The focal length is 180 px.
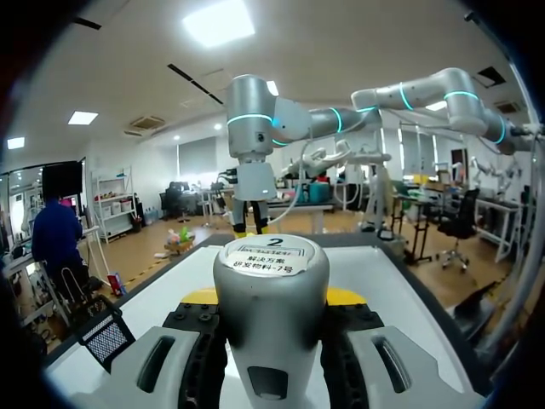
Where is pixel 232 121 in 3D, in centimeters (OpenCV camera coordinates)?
(-9.1, -18.4, 33.1)

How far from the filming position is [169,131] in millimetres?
3838

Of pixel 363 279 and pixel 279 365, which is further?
pixel 363 279

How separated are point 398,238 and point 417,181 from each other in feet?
10.042

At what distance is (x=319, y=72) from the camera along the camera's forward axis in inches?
84.68

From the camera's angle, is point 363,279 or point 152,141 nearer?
point 363,279

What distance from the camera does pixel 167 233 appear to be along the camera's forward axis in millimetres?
3430

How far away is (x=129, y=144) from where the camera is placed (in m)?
3.511

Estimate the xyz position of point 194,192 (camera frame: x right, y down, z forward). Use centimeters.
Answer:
(-241.6, -52.7, 488.6)

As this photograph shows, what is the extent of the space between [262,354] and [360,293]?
30.6 centimetres

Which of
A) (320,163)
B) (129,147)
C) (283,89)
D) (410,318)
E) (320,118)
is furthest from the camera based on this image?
(129,147)

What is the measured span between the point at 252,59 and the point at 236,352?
2707 millimetres

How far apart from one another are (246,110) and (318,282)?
1.150 feet

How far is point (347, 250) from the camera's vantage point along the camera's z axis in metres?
0.506

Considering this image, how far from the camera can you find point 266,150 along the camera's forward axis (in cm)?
35.8

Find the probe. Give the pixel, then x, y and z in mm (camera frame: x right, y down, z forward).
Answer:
(271, 294), at (-2, 30, 61)

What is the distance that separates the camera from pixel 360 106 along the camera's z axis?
0.513 metres

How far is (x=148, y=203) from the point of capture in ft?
14.158
